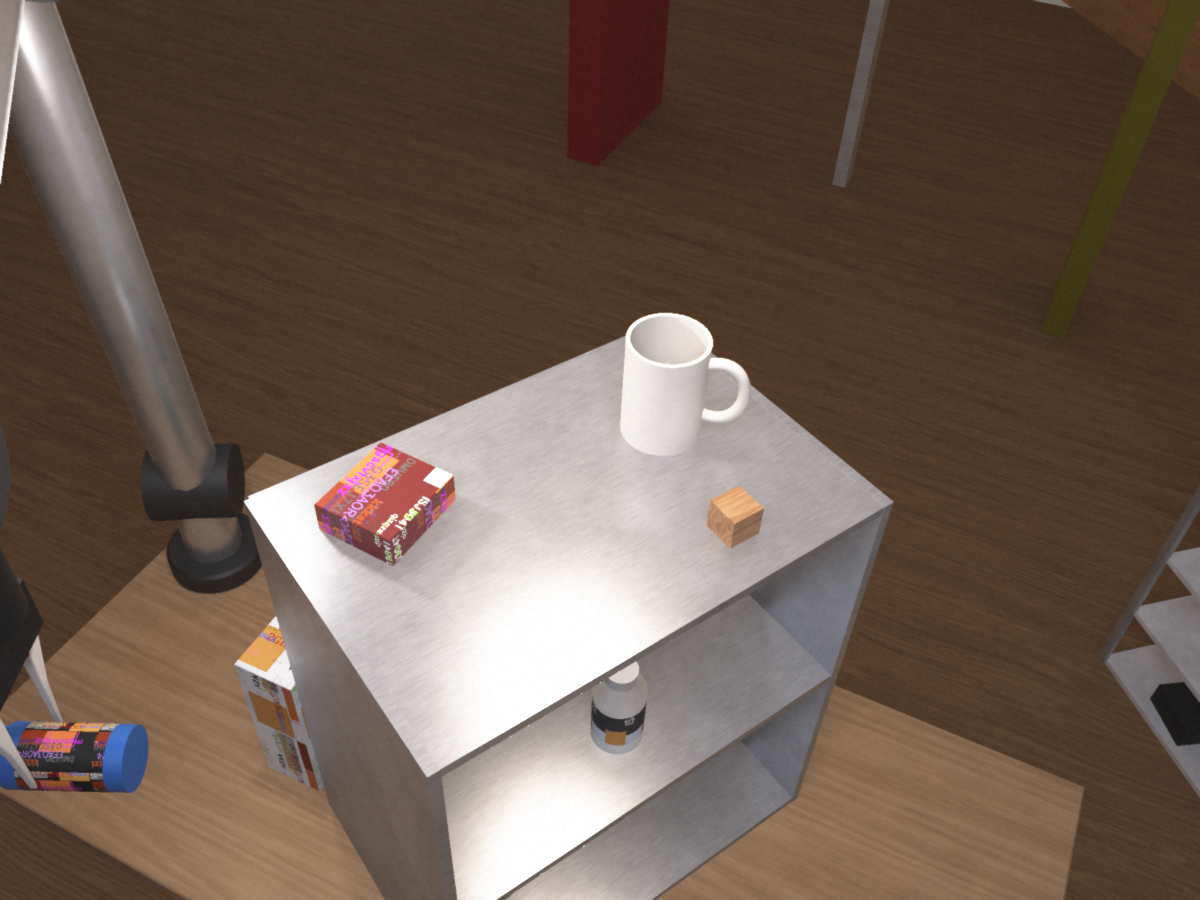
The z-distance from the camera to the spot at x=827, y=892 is 116 centimeters.
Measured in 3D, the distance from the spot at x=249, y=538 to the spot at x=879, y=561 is 144 centimeters.
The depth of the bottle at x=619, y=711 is 94 centimeters.
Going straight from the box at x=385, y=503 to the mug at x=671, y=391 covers 24 centimeters.
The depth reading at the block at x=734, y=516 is 84 centimeters.
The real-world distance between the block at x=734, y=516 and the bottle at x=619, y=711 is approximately 22 centimeters.
